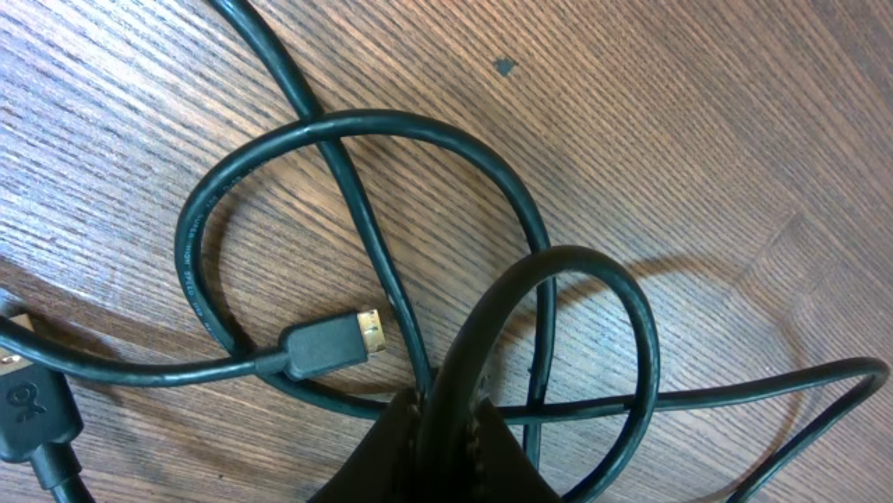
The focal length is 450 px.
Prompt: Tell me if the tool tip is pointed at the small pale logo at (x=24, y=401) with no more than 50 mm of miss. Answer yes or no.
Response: No

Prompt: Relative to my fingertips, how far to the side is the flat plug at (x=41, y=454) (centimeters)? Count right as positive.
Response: -9.3

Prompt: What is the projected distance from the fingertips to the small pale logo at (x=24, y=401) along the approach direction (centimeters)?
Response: 0.7

